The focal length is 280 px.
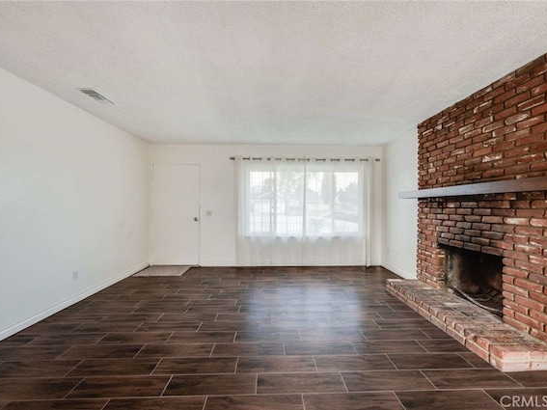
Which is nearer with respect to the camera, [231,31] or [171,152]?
[231,31]

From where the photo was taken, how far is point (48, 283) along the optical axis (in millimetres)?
2954

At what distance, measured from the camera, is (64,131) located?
10.5 ft

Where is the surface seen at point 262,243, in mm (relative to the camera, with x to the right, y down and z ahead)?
(-194, 727, 5260)

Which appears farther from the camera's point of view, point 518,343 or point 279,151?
point 279,151

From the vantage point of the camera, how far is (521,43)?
1.92 metres

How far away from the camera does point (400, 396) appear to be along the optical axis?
1.71 m

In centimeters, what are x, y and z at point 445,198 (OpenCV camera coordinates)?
(207, -8, 330)

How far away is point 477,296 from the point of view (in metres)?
3.04

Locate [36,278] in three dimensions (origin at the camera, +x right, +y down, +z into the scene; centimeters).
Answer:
(-232, 72, 279)

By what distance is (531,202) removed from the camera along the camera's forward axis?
2.15 m

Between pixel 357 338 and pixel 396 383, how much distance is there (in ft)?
2.02

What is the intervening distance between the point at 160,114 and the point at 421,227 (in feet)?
12.4

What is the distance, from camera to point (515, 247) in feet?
7.48

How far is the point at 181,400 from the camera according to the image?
67.4 inches

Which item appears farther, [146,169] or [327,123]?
[146,169]

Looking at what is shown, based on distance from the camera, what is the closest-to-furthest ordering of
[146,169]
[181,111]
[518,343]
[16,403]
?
1. [16,403]
2. [518,343]
3. [181,111]
4. [146,169]

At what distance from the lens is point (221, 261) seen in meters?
5.32

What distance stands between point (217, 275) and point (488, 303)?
144 inches

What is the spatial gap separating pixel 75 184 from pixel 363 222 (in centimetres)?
449

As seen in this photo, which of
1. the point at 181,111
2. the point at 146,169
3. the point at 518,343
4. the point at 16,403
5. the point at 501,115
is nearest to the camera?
the point at 16,403

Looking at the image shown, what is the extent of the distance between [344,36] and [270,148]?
11.3 ft

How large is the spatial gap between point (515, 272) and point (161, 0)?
10.5 feet
